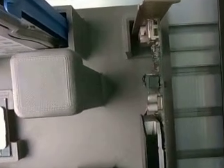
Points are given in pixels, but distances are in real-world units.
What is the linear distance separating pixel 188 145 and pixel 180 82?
0.198 feet

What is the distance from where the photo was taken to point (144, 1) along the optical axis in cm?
13.7

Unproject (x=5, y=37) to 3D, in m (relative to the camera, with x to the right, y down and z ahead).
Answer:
(-0.065, -0.028, 0.179)

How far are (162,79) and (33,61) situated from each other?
87 millimetres

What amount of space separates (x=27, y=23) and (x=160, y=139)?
107mm

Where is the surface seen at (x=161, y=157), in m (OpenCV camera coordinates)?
(0.033, 0.049, 0.175)

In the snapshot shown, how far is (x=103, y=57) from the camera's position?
259 mm

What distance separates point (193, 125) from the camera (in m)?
0.251

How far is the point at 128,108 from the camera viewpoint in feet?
0.834

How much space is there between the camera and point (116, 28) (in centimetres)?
25.8

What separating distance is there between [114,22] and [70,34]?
5.3 cm

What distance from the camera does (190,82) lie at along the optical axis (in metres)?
0.253

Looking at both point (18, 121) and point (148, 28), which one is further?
point (18, 121)

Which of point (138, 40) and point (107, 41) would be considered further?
point (107, 41)

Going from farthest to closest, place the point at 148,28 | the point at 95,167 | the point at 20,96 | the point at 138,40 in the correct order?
1. the point at 95,167
2. the point at 138,40
3. the point at 148,28
4. the point at 20,96

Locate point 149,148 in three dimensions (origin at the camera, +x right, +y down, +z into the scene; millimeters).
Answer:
(25, 43, 177)

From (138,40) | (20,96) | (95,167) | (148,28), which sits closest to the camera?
(20,96)

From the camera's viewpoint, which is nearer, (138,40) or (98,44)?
(138,40)

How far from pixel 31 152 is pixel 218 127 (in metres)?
0.179

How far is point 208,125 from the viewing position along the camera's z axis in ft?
0.816

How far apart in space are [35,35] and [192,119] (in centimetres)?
15.5

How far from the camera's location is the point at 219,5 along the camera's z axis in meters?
0.236

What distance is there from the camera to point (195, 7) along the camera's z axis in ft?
0.834
